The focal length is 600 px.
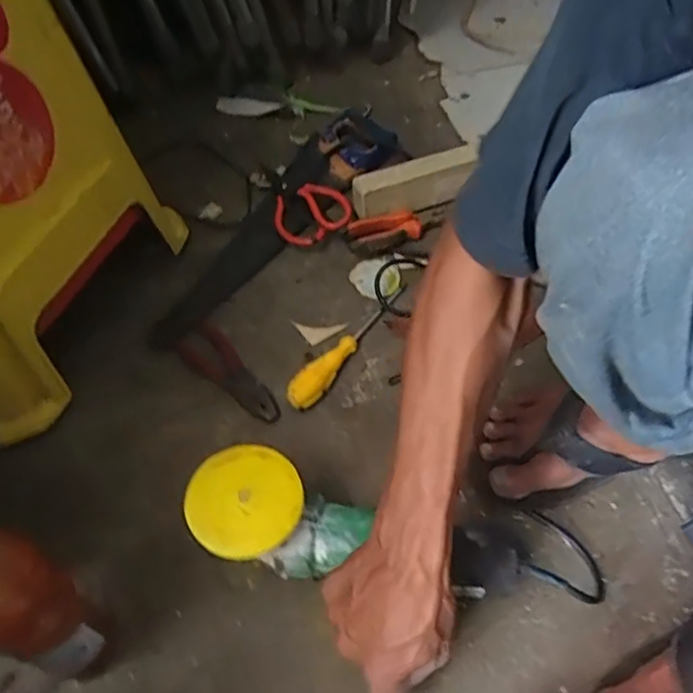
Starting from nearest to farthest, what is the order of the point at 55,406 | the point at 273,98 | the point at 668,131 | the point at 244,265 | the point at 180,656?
1. the point at 668,131
2. the point at 180,656
3. the point at 55,406
4. the point at 244,265
5. the point at 273,98

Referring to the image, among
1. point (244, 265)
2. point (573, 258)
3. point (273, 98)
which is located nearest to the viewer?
point (573, 258)

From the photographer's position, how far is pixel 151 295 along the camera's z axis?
2.366ft

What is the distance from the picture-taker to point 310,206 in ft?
2.710

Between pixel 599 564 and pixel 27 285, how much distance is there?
23.30 inches

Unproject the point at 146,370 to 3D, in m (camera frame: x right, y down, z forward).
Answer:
(-0.226, 0.027, 0.682)

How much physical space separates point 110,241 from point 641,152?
1.862 ft

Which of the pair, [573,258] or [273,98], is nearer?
[573,258]

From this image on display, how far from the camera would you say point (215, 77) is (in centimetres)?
104.5

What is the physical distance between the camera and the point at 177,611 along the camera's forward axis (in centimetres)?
54.2

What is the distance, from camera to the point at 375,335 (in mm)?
707

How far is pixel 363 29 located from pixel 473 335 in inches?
35.44

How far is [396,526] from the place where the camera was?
1.350 ft

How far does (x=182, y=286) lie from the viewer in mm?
744

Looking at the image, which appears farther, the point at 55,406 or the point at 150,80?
the point at 150,80

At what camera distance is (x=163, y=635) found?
0.529 m

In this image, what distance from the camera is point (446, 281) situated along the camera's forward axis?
1.345 ft

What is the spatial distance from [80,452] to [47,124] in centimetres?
32.0

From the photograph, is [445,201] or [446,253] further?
[445,201]

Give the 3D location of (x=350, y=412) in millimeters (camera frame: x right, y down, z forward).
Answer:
(4, 71, 654)

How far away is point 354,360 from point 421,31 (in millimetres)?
750

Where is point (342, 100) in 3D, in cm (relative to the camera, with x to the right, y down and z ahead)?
(-0.6, -40.8, 99.9)

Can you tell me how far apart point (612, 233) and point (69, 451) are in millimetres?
558
